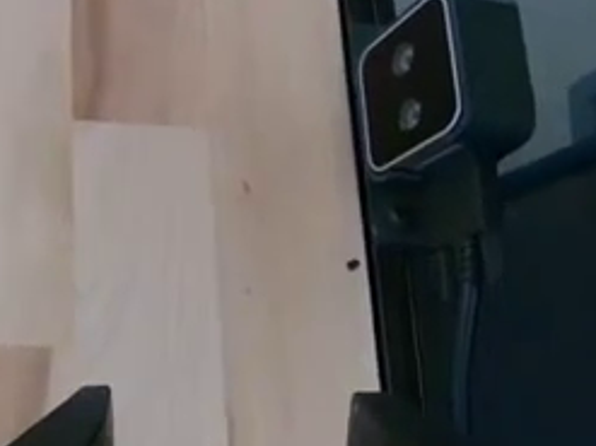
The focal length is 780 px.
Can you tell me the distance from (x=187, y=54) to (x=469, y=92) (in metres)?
0.090

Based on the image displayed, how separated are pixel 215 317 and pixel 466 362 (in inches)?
2.92

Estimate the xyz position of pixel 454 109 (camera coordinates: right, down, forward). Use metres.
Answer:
(0.041, -0.030, 0.228)

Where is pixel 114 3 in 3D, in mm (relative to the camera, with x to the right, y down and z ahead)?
(-60, -71, 254)

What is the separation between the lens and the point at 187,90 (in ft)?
0.837

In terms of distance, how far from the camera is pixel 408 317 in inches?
10.26

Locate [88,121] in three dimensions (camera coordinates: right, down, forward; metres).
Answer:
(-0.065, -0.031, 0.237)

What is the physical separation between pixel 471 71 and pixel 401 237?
0.059 m

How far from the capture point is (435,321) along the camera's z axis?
0.836 feet

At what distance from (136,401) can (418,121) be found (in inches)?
4.54

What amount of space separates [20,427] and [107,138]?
0.092 metres

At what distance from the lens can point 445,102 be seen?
0.231 m

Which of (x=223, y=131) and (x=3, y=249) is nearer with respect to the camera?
(x=3, y=249)

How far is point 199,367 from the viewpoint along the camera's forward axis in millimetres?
227

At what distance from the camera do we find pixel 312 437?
235 mm

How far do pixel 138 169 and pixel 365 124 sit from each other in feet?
0.247

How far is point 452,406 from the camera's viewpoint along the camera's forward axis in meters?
0.245

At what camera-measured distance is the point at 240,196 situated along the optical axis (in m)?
0.251

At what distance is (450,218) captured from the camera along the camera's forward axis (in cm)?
24.3
